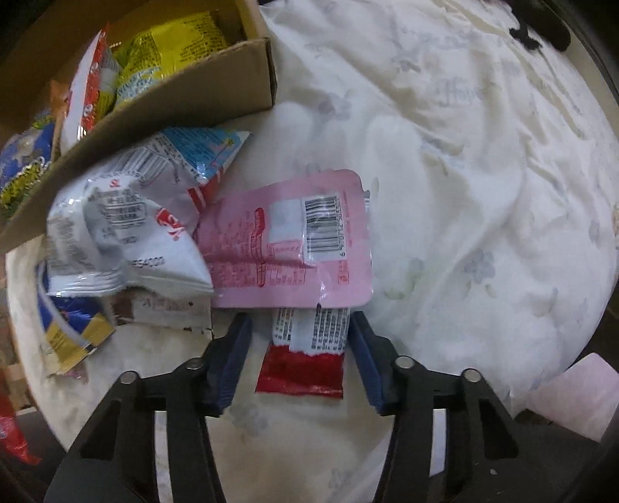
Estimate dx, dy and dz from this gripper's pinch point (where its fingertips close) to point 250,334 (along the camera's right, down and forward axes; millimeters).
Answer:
(-26, 3, -15)

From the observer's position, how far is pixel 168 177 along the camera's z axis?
0.07 metres

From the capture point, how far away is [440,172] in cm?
11.1

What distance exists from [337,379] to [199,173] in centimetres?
11.4

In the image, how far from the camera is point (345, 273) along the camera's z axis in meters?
0.10

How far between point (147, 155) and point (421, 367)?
12.6 centimetres

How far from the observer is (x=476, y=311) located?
0.10 metres

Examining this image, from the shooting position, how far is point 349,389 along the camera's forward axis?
0.353ft

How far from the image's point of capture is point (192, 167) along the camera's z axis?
89 mm

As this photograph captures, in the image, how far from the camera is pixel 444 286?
10.7 cm

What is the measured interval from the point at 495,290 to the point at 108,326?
0.822 ft

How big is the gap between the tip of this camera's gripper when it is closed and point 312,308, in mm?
29

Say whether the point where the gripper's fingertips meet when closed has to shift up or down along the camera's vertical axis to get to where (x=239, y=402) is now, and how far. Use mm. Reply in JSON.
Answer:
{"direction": "down", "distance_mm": 47}

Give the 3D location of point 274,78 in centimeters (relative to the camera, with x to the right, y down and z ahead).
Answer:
(-1.2, -8.1, 8.5)

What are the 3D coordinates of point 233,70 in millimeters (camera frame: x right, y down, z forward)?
(-23, -66, 63)

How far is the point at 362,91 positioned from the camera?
120mm

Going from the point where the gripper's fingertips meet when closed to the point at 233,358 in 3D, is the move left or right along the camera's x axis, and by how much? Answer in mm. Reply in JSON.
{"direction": "left", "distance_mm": 27}

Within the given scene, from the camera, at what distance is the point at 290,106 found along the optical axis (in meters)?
0.12

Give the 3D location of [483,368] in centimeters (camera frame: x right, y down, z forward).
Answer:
(11.1, 6.7, 10.0)

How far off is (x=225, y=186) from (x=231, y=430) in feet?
0.48

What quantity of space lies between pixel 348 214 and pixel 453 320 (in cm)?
8.2

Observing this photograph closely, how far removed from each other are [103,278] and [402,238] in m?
0.14
